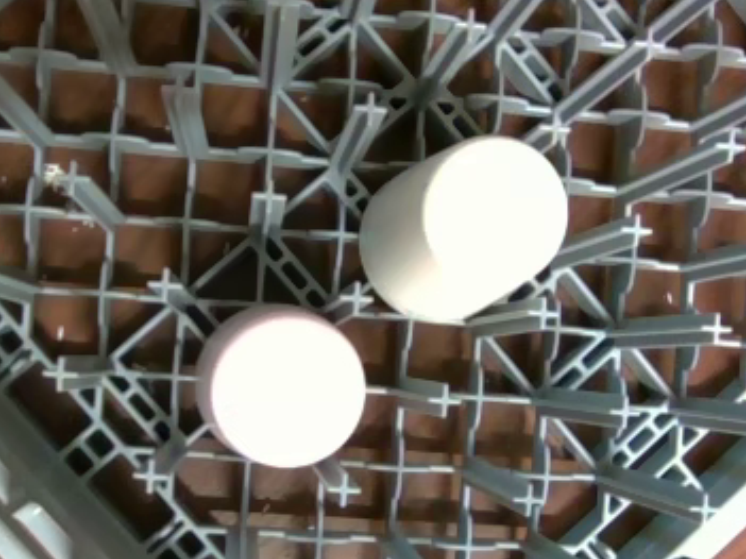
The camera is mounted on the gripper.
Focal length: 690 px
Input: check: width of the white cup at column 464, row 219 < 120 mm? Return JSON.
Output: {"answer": true}
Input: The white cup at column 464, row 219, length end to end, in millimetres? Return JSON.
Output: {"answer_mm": 91}
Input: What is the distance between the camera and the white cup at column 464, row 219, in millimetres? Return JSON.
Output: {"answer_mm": 258}
